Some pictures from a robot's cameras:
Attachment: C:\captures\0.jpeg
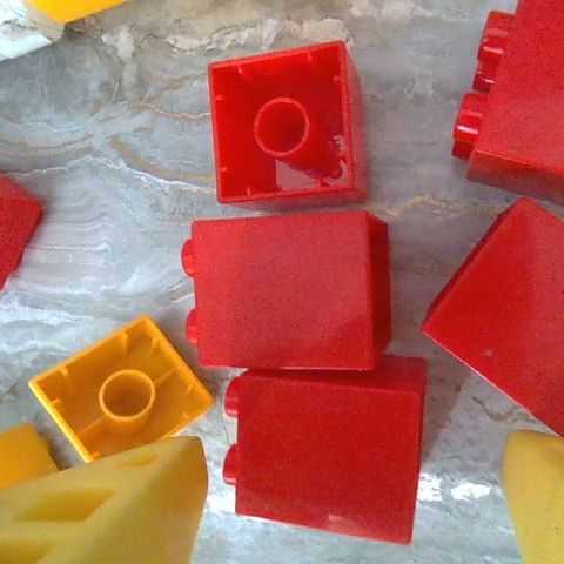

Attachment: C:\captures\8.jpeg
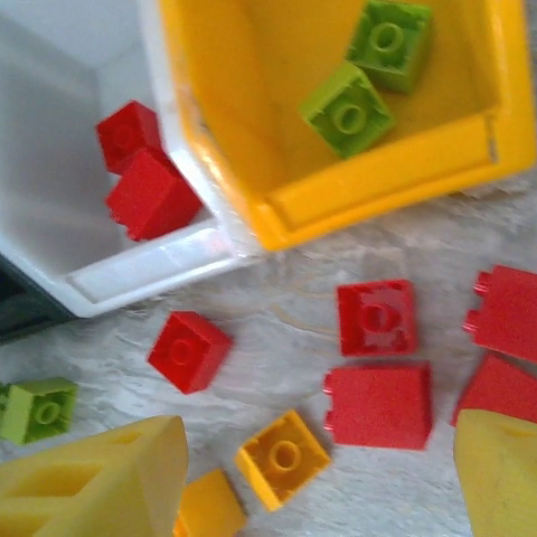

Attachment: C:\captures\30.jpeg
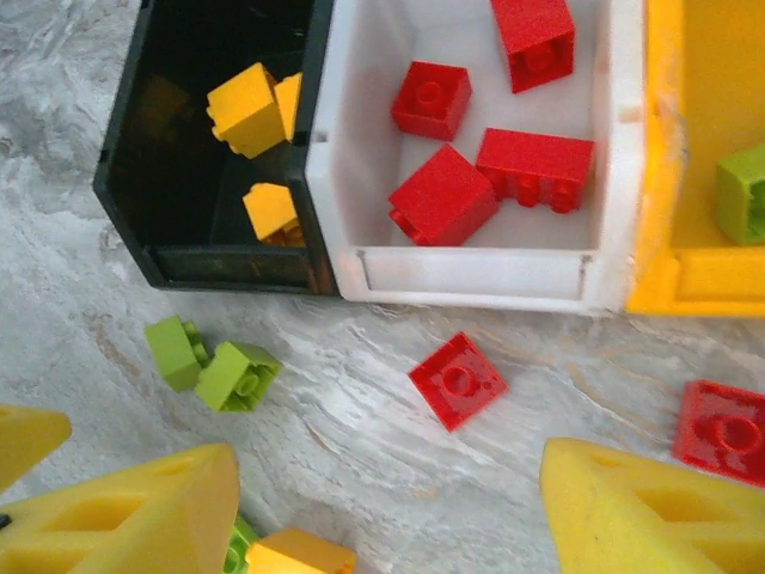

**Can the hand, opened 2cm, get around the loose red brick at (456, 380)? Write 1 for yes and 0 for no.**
0

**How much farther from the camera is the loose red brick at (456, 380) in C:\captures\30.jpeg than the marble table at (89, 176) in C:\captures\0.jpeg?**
6.9cm

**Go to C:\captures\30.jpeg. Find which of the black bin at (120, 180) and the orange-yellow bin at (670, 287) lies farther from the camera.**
the black bin

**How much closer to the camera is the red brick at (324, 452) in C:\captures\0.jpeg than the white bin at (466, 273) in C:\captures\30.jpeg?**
10.2cm

